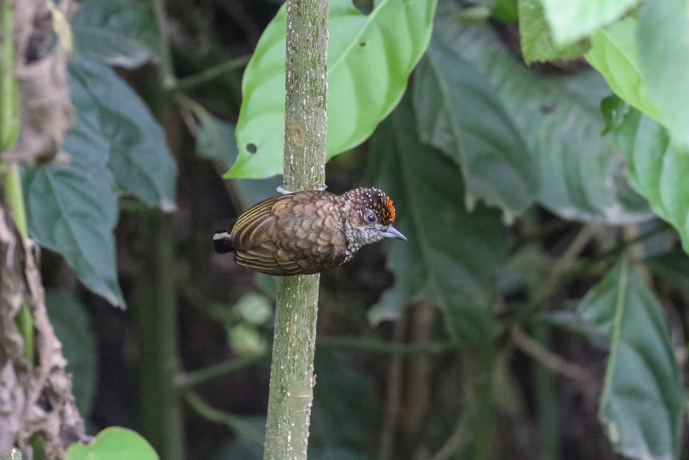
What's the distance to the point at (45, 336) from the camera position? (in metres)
0.381 metres
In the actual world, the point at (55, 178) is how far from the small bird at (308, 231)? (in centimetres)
18.1 centimetres
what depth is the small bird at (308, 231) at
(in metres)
0.449 metres
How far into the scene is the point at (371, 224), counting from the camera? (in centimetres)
49.6 centimetres
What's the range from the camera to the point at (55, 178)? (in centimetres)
56.8 centimetres
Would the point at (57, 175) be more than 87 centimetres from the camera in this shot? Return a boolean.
false
